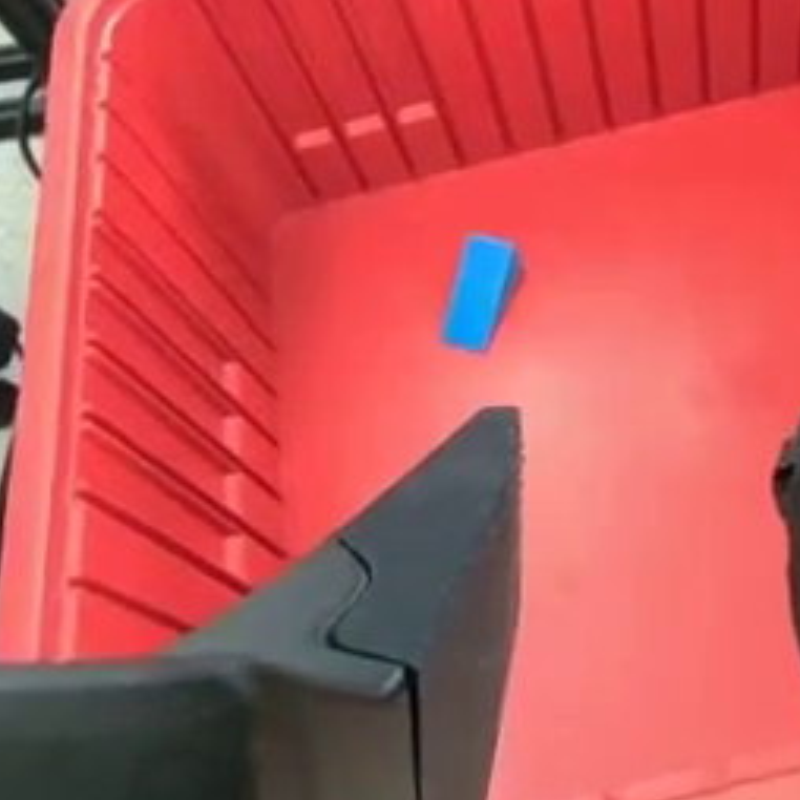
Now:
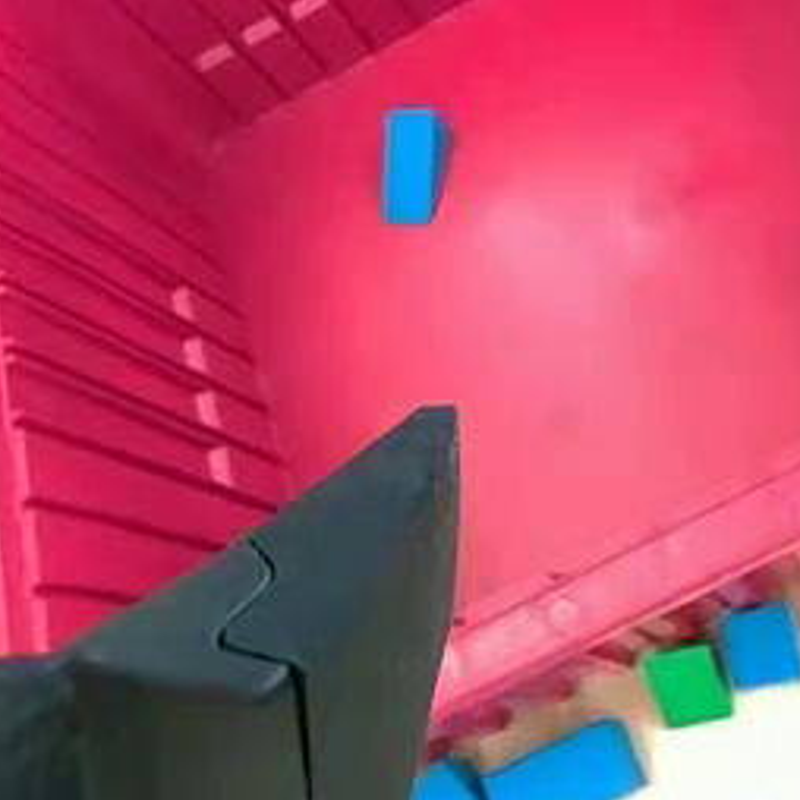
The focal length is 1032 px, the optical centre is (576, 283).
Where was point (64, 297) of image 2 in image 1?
[134, 363]
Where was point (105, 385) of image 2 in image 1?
[151, 460]
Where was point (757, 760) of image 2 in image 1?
out of view
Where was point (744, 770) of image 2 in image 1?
out of view
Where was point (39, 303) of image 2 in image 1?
[112, 368]
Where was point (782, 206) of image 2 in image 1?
out of view
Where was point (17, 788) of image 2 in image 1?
on the gripper
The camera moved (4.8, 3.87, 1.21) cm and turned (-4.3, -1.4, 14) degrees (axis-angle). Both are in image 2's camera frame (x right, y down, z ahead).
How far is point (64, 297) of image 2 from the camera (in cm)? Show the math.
In image 1: (134, 363)
Lens distortion: small
With the camera's turn undone = (134, 363) rotated by (4.3, 1.4, -14) degrees = (189, 385)
Disparity in x = 189 − 64 = 125 px
Pixels from centre = 189 − 576 = -387 px
Depth = (focal length × move right − pixels from centre × move ahead) ÷ disparity = (1032 × 4.8 − (-387) × 1.21) ÷ 125 = (4953.6 − (-468.27)) ÷ 125 = 5421.87 ÷ 125 = 43.4 cm
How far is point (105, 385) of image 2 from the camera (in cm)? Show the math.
In image 1: (151, 460)
Lens distortion: small
With the camera's turn undone = (151, 460) rotated by (4.3, 1.4, -14) degrees = (230, 473)
Disparity in x = 230 − 105 = 125 px
Pixels from centre = 230 − 576 = -346 px
Depth = (focal length × move right − pixels from centre × move ahead) ÷ disparity = (1032 × 4.8 − (-346) × 1.21) ÷ 125 = (4953.6 − (-418.66)) ÷ 125 = 5372.26 ÷ 125 = 43.0 cm
